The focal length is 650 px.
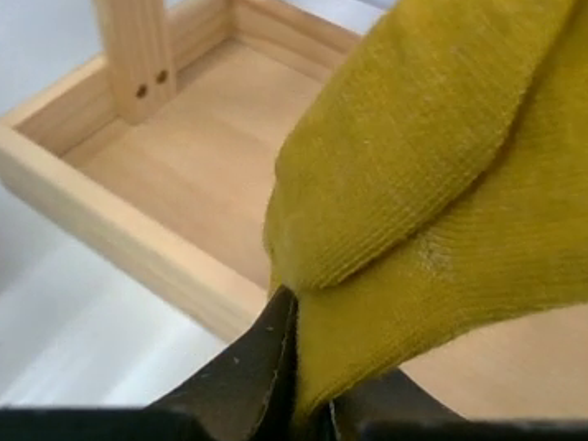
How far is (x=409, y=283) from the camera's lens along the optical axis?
0.270ft

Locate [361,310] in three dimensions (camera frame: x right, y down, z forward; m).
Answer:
(0.009, 0.012, 0.088)

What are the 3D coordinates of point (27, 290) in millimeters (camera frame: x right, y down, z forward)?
(-159, 42, 392)

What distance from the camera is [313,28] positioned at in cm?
48.5

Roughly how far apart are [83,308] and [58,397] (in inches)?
2.16

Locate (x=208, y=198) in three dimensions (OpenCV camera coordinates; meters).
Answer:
(-0.057, -0.015, 0.435)

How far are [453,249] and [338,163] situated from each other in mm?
19

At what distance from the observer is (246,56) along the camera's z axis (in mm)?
530

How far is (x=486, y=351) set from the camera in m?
0.36

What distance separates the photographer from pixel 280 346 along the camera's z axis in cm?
10.2

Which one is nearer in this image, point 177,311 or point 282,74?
point 177,311

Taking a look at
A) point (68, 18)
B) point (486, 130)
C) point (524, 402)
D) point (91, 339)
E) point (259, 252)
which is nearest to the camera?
point (486, 130)

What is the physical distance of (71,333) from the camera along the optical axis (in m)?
0.38

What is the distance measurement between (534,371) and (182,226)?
0.755 feet

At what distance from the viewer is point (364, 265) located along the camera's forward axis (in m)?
0.09

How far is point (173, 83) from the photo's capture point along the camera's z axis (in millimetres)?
487

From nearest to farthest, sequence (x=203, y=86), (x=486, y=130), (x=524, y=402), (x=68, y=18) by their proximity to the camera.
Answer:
(x=486, y=130), (x=524, y=402), (x=203, y=86), (x=68, y=18)

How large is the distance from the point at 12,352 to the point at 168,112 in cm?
20.6

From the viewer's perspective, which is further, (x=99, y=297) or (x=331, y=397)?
(x=99, y=297)

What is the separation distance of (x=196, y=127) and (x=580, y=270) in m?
0.42

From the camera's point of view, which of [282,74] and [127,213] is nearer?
[127,213]

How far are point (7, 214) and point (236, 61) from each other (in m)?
0.21

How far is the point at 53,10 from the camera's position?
0.58 metres
